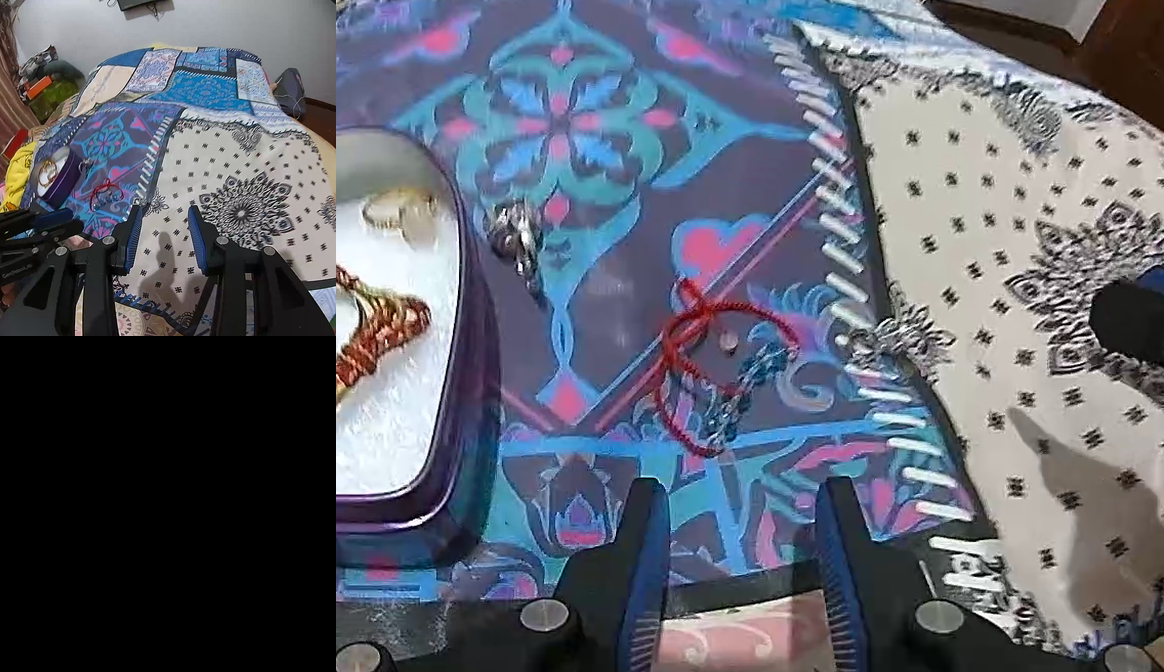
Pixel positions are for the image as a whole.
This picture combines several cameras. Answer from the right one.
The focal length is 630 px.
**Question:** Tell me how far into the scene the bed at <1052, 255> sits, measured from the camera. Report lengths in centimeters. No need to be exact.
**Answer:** Depth: 23 centimeters.

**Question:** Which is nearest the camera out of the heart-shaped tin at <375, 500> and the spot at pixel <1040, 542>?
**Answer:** The nearer one is the heart-shaped tin at <375, 500>.

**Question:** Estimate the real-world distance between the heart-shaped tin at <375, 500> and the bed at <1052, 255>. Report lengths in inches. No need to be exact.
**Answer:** Best guess: 10 inches.

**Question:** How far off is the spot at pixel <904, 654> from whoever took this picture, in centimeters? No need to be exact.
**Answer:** It's 7 centimeters away.

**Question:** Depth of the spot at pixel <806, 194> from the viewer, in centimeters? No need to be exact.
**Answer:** It's roughly 20 centimeters from the lens.

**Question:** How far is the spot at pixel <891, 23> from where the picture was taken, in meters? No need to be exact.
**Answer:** Close to 0.45 meters.

